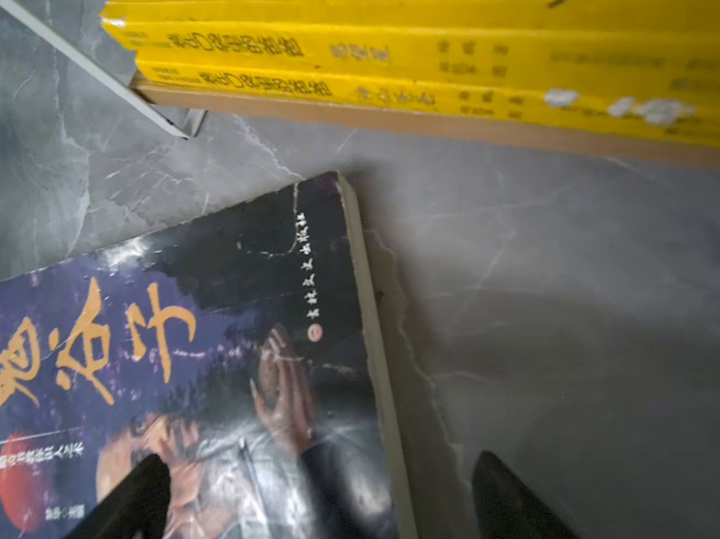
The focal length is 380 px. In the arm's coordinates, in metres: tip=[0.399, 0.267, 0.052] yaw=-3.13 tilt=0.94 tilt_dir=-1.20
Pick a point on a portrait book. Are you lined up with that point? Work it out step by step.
Portrait book: at (162, 368)
Where the gripper would land if it went straight down: (337, 465)
Gap right in the image ≈ -0.071 m
Gap up in the image ≈ 0.030 m
Image right, in the arm's axes = (cos(yaw), sin(yaw)) = (cos(-3.13), sin(-3.13)) = (-1.000, -0.012)
Image up, in the arm's axes = (-sin(yaw), cos(yaw)) = (0.012, -1.000)
Move = gap right × image right + gap up × image up = -0.071 × (-1.000, -0.012) + 0.030 × (0.012, -1.000) = (0.071, -0.029) m
New position = tip + move = (0.399, 0.267) + (0.071, -0.029) = (0.470, 0.238) m
Distance to move = √(0.071² + (-0.029)²) = 0.077 m
Lined up (within 0.02 m)? 0.077 ≥ 0.02, so no
